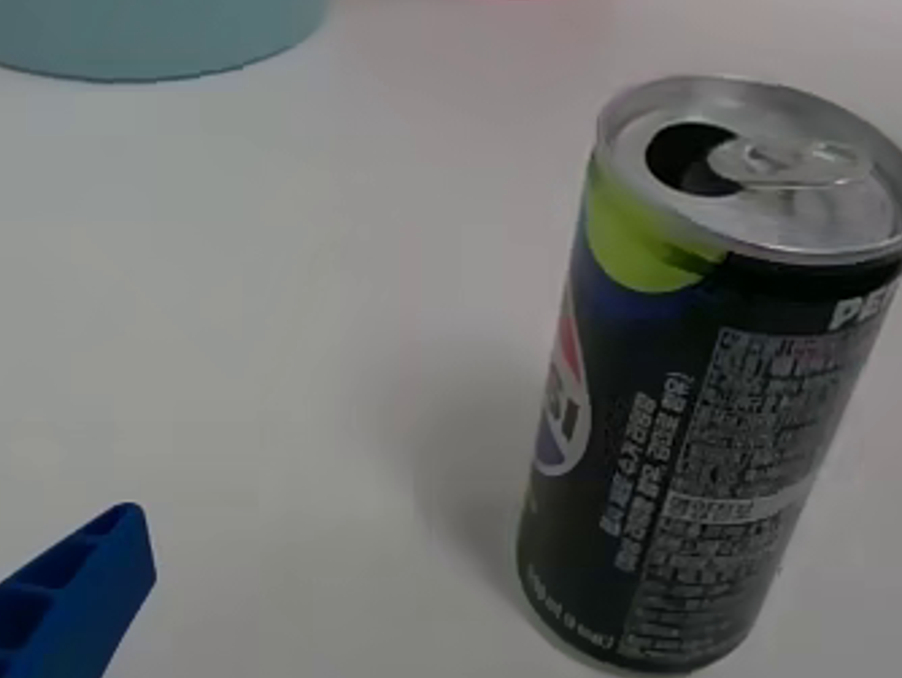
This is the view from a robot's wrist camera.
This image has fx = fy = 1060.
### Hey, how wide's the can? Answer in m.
Around 0.049 m across.

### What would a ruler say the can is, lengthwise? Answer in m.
About 0.112 m, I think.

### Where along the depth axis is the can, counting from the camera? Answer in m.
It's 0.162 m away.

